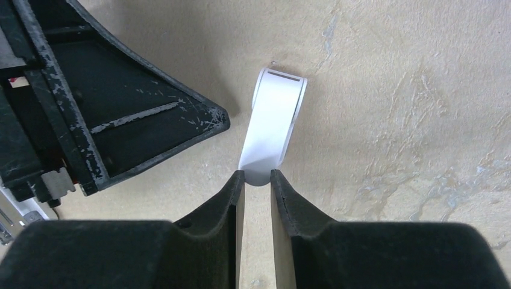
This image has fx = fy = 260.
### Robot self-check: advance 1 in in gripper direction; still short of the stapler at (271, 129)?
No

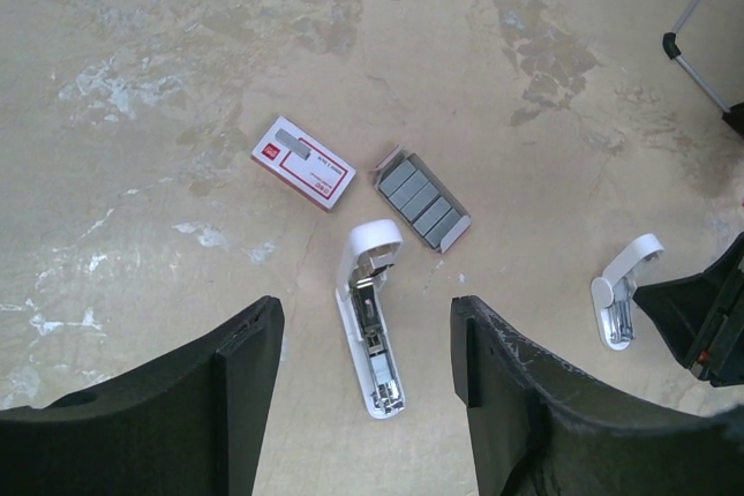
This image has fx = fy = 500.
### Robot self-check: advance 12 in in gripper direction; still short of the red-and-white sleeve at (301, 163)?
No

